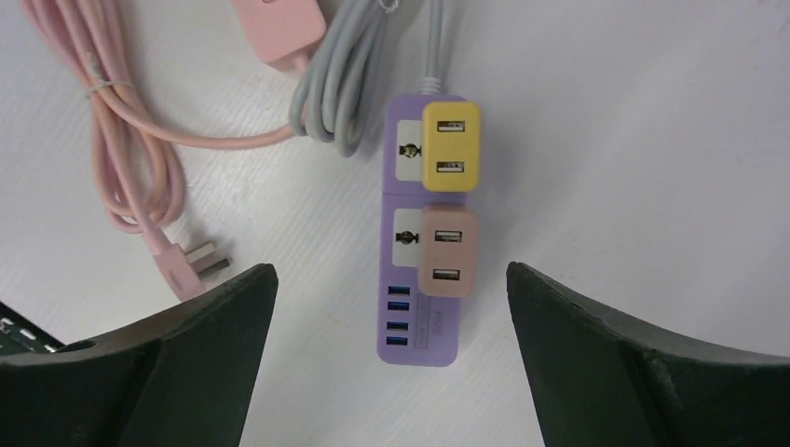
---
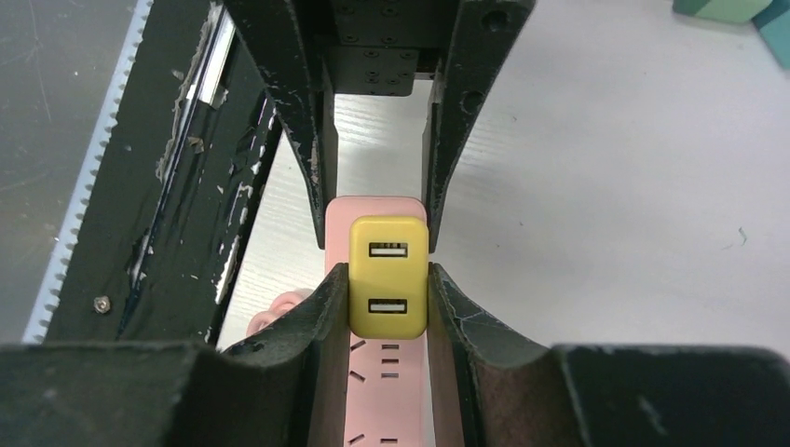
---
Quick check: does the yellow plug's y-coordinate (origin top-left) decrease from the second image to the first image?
yes
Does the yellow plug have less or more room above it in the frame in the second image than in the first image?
more
